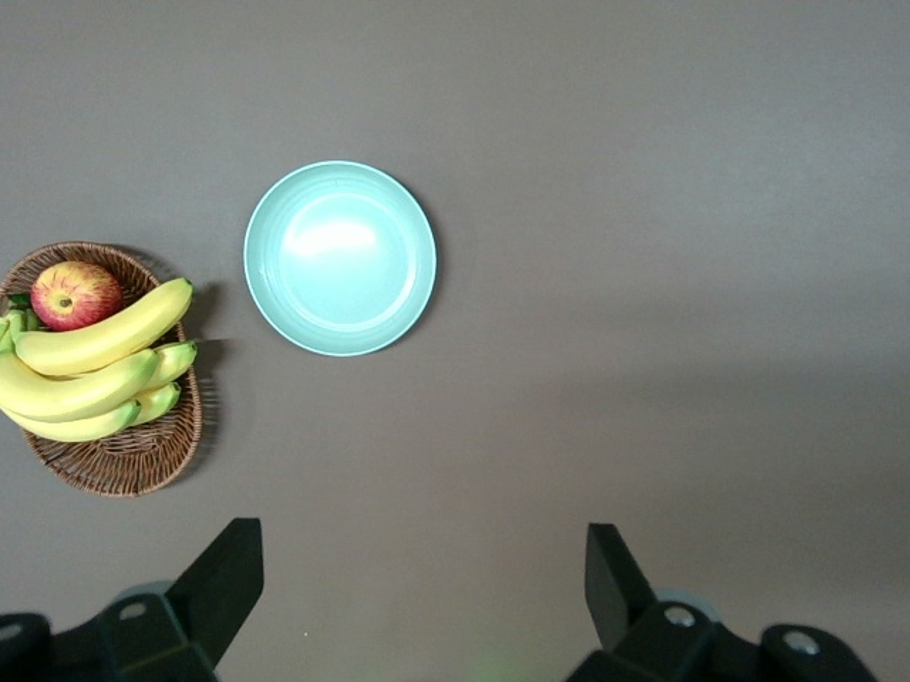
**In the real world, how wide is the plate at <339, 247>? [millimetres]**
196 mm

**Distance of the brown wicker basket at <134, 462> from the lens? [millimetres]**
617 mm

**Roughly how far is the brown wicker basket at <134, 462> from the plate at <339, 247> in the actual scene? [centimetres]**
33.8 cm

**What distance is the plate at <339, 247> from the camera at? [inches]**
22.8 in

